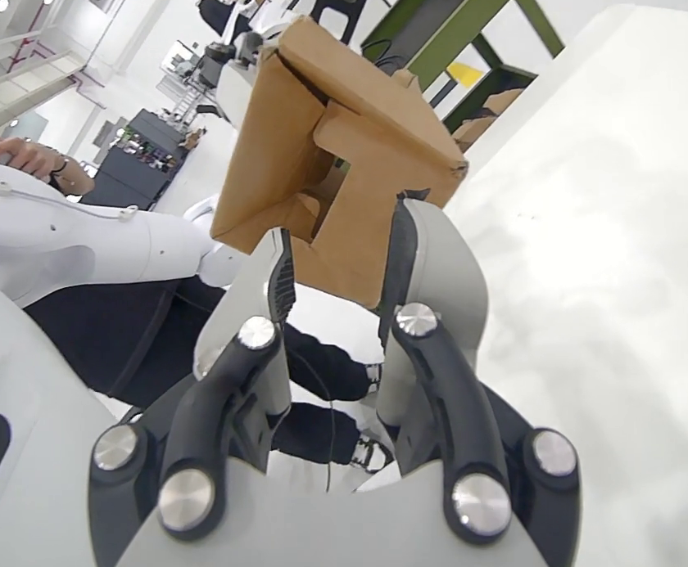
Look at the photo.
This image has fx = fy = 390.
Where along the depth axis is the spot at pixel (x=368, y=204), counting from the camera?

162 millimeters, roughly.

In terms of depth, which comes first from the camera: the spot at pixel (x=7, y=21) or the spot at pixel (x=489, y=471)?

Looks like the spot at pixel (x=489, y=471).

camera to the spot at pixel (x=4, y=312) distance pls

247 millimeters, roughly.

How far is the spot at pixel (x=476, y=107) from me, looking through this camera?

Estimated at 1008 millimeters.

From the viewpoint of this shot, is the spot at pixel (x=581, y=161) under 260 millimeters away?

No.

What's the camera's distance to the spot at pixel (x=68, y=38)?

5130 millimeters or so.

